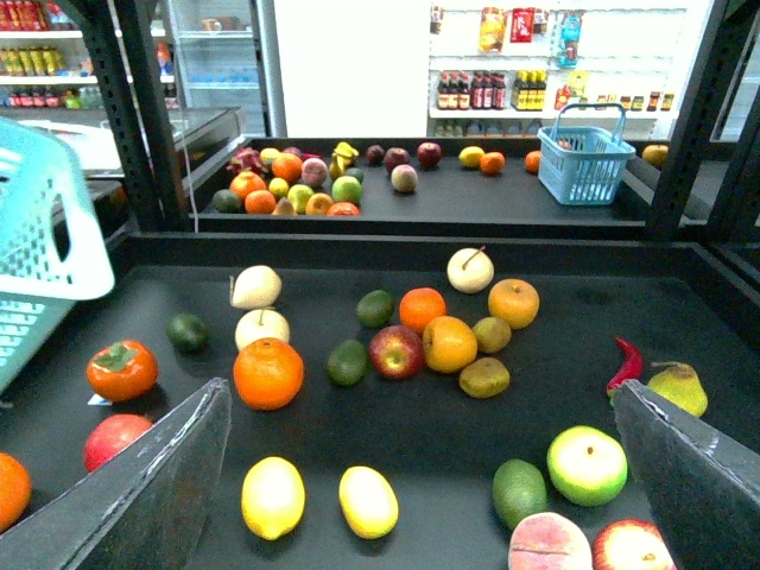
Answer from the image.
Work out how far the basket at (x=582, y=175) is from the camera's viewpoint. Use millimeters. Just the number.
1322
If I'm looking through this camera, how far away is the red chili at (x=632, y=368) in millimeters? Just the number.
698
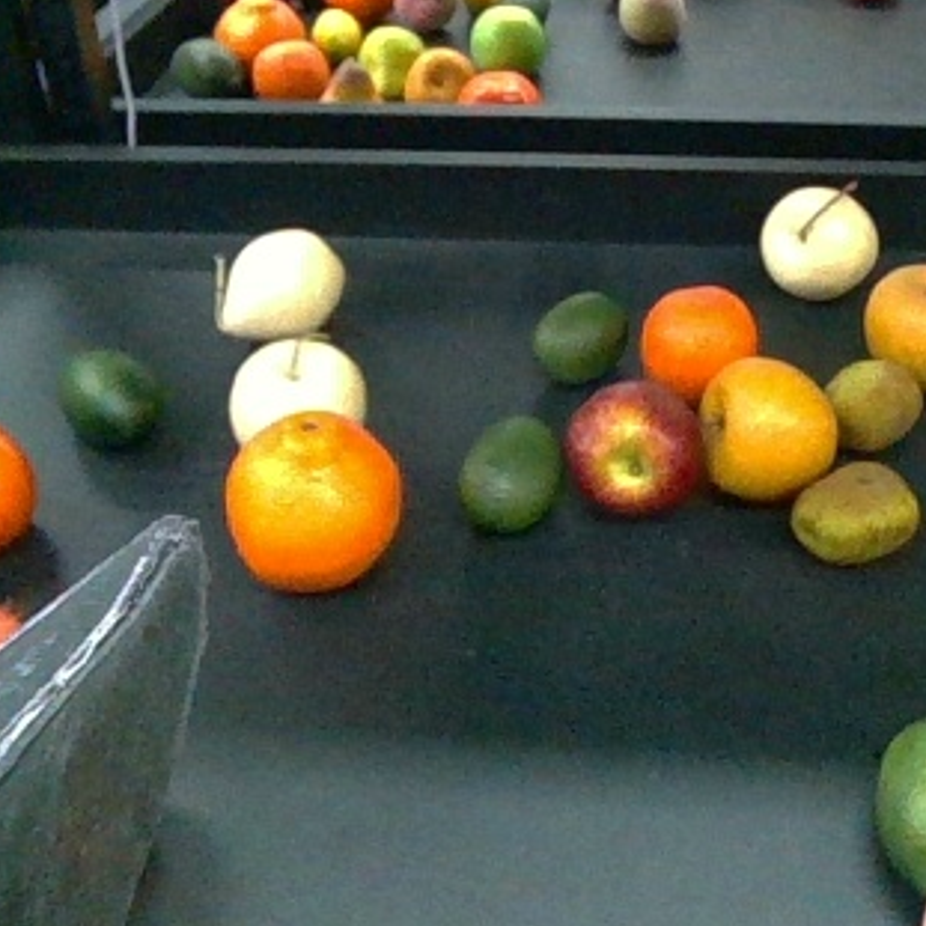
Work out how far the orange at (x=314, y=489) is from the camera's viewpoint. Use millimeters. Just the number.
626
